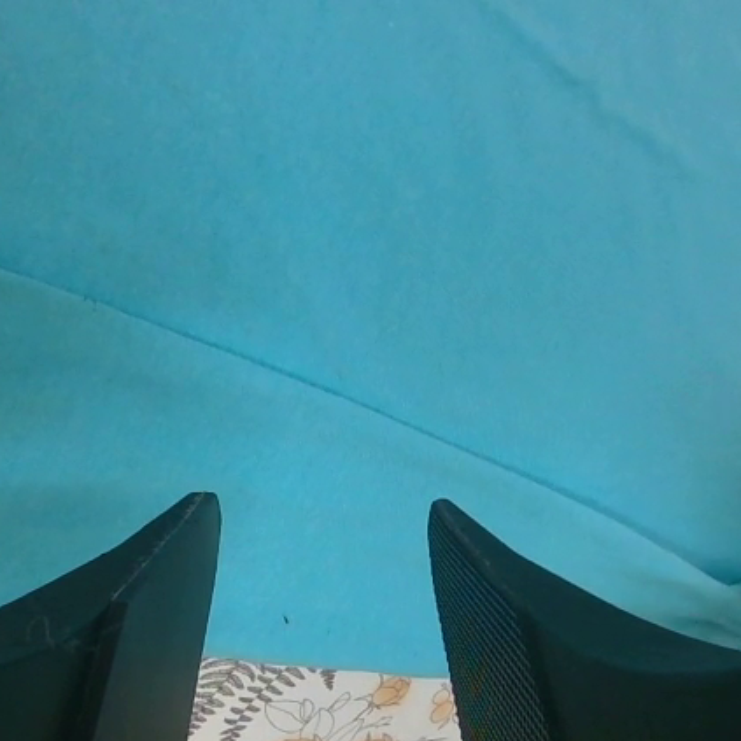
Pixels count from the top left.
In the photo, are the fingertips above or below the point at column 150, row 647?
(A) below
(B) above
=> B
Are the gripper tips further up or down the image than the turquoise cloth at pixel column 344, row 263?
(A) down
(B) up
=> A
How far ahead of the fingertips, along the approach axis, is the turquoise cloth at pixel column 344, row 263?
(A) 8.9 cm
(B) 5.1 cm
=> A
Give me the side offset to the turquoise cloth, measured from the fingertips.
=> 0.7 cm to the right
